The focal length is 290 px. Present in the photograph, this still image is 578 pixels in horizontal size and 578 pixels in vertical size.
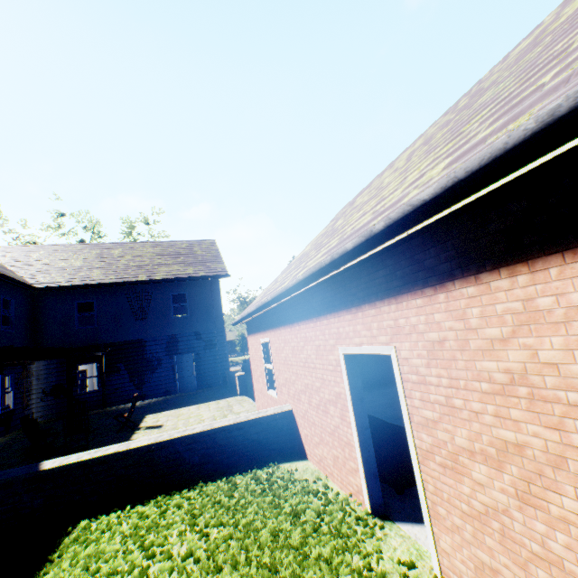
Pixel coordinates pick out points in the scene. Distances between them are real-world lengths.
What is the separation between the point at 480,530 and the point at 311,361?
322 centimetres

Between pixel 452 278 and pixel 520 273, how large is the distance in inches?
20.1

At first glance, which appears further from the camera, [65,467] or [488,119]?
[65,467]

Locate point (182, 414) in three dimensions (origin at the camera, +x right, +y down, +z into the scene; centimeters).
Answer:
(-410, 487, 1117)

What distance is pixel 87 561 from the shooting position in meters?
3.63

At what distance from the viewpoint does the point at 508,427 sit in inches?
79.8

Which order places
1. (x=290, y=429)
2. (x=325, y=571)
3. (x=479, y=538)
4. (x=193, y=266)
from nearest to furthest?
(x=479, y=538), (x=325, y=571), (x=290, y=429), (x=193, y=266)

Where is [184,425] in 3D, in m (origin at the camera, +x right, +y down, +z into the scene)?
(-3.43, 4.50, 9.51)

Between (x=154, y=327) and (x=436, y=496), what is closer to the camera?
(x=436, y=496)

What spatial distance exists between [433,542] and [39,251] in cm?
2557

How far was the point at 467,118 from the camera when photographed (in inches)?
137

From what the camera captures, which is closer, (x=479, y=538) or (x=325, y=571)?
(x=479, y=538)

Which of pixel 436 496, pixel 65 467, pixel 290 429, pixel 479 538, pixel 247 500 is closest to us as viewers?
pixel 479 538

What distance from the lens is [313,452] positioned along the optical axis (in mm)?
5531

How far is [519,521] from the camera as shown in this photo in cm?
201

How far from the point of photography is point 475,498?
2320 mm

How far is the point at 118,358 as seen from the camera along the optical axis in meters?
16.5

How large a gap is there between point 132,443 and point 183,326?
12907 millimetres

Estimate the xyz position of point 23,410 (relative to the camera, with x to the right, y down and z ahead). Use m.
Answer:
(-12.70, 5.80, 13.80)

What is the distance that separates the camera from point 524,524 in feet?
6.50

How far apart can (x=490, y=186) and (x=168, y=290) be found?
60.5ft

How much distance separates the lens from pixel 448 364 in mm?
2451

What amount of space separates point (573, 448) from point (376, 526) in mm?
2891
